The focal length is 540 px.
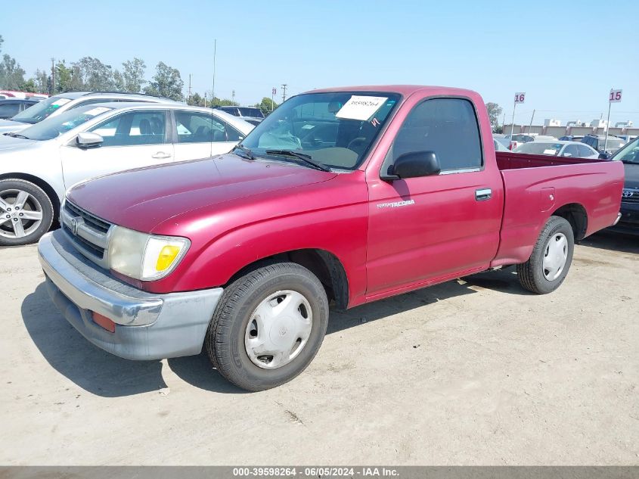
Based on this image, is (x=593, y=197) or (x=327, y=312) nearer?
(x=327, y=312)

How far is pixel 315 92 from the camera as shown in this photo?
4457 millimetres

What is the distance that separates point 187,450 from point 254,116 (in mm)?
22486

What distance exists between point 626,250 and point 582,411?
16.6 feet

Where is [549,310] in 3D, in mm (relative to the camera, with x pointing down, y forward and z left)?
(637, 4820, -2060)

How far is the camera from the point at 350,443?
2770mm

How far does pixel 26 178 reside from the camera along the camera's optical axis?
239 inches

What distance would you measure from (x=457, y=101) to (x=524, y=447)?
2637 millimetres

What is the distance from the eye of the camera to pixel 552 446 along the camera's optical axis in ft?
9.28

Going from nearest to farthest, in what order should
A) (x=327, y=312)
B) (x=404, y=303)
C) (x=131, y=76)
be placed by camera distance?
(x=327, y=312), (x=404, y=303), (x=131, y=76)

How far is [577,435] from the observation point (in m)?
2.94

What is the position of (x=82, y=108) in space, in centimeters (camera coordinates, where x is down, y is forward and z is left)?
(-175, 721, 318)

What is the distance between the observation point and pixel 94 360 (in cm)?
351

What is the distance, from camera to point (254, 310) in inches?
119

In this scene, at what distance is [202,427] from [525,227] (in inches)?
127

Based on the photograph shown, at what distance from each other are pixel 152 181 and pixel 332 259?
1255mm

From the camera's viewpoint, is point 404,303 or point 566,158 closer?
point 404,303

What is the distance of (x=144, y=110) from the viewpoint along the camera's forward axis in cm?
687

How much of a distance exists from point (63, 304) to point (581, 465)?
118 inches

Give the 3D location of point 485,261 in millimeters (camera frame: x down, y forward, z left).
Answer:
(181, 4445, -1368)

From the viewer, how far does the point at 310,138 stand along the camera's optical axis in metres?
3.99

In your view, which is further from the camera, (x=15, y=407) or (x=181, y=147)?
(x=181, y=147)

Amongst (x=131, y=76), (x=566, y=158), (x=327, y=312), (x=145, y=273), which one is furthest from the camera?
(x=131, y=76)
